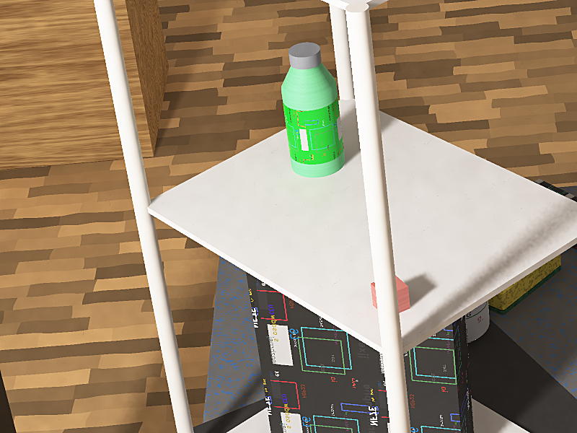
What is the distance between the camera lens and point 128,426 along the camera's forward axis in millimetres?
2965

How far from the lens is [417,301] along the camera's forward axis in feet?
4.946

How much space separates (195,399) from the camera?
3005 mm

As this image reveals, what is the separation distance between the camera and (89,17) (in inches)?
138.83

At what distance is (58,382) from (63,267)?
0.364m

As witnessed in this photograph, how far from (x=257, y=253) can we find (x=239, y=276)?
21.68 inches

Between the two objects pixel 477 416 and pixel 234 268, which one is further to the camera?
pixel 234 268

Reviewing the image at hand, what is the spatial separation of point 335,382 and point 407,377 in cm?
7.7

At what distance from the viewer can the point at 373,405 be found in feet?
5.846

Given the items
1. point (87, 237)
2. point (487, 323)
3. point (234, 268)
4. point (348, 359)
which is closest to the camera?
point (348, 359)

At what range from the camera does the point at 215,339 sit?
2043 millimetres

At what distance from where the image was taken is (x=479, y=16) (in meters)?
4.074

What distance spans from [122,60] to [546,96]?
2246mm

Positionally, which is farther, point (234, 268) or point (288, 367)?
point (234, 268)

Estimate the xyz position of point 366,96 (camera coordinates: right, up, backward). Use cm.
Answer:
(5.8, 9.0, -130.7)

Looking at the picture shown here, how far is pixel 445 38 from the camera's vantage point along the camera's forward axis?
400.3cm

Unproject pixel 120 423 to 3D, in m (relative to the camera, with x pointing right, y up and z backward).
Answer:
(-0.285, -0.351, -2.974)

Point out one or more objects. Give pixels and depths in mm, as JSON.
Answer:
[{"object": "bottle", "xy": [311, 114], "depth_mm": 1657}]
